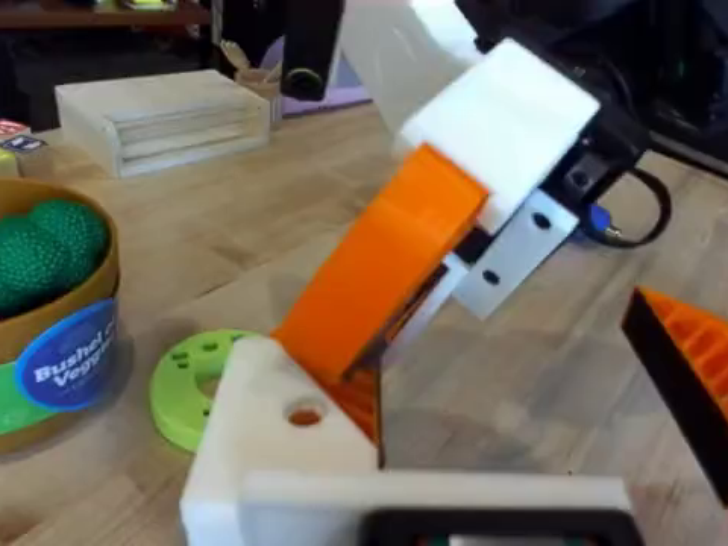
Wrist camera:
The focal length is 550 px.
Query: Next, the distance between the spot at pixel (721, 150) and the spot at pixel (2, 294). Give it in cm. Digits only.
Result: 189.1
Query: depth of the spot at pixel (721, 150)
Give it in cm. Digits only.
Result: 164.1
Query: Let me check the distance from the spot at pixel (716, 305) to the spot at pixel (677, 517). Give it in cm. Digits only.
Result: 28.0
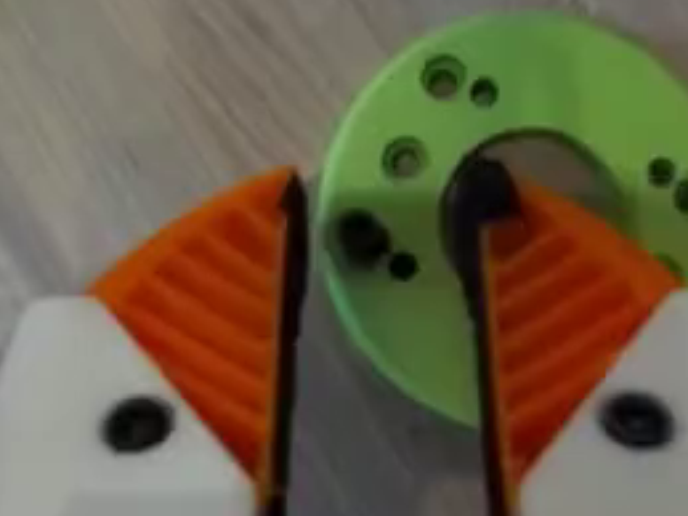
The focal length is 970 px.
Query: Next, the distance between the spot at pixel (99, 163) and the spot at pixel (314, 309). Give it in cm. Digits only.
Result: 6.0
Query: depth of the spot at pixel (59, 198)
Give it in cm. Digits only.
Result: 22.5
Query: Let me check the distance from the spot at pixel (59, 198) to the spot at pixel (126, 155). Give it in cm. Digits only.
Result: 1.8
